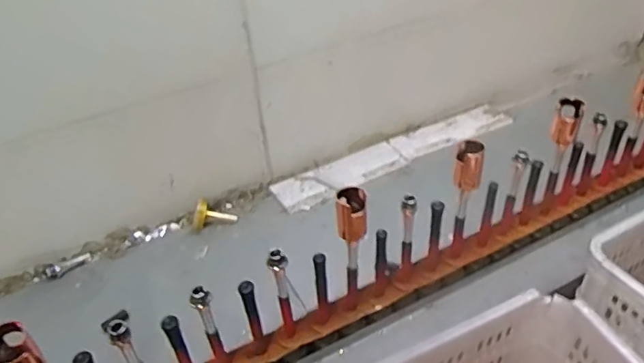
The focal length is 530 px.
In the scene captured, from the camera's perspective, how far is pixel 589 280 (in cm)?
83.8

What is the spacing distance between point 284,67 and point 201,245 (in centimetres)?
37.7

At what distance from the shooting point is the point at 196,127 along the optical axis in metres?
1.023

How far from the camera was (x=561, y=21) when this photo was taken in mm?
1453

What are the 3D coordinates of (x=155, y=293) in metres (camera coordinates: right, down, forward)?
(-0.297, 0.199, 0.938)

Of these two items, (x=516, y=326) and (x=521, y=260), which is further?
(x=521, y=260)

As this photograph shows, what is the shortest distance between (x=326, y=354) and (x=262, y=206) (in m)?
0.381

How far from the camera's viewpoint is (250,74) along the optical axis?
990 millimetres

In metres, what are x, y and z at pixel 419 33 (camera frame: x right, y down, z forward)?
(0.215, -0.326, 1.163)

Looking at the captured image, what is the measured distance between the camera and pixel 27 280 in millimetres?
1012

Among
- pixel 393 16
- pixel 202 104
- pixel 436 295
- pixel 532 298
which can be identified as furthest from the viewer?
pixel 393 16

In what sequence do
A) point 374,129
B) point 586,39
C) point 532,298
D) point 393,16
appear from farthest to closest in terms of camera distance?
point 586,39 → point 374,129 → point 393,16 → point 532,298

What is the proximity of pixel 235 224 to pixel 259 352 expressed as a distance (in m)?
0.322

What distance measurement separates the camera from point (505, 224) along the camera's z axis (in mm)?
960

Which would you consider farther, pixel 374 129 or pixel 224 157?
pixel 374 129

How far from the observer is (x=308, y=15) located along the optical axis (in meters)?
0.992

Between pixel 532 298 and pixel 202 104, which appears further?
pixel 202 104

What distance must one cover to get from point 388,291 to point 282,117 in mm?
423

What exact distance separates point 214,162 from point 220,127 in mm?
77

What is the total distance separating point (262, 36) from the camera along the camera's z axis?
959mm

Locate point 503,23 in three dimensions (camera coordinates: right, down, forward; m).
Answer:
(0.435, -0.378, 1.260)

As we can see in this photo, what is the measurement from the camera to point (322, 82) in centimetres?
107.9

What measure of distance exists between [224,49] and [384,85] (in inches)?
15.17
